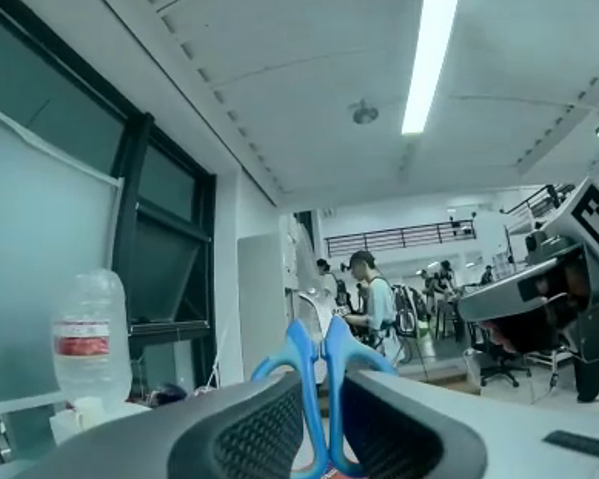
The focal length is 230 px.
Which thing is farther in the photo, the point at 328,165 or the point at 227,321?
the point at 328,165

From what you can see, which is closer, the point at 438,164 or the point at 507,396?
the point at 507,396

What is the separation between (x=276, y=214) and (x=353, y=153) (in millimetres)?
1427

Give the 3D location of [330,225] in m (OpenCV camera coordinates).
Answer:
(0.782, -0.361, 5.893)

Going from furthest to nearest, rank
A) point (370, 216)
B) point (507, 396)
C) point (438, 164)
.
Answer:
point (370, 216) → point (438, 164) → point (507, 396)

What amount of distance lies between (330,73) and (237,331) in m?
2.220

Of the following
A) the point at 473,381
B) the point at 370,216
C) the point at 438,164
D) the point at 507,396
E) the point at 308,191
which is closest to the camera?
the point at 507,396

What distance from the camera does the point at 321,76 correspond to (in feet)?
5.426

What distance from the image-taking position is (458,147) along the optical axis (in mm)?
2335

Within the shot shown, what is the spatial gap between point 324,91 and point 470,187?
93.75 inches

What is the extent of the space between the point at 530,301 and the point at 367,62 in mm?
1988

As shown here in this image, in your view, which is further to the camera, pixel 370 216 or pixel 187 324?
pixel 370 216

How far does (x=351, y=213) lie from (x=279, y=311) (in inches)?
180.23

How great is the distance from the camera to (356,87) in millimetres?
1752

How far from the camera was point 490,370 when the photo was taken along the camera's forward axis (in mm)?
2067

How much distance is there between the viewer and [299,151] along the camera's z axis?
8.450 feet

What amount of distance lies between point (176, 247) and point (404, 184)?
112.82 inches

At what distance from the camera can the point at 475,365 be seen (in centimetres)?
224.2

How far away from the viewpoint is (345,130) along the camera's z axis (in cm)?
226.2

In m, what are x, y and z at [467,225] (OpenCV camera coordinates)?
(4.464, -0.457, 5.373)

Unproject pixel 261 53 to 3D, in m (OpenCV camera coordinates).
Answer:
(-0.285, -1.330, 1.439)

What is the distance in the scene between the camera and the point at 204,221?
220.0 centimetres

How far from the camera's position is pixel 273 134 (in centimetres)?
228.8
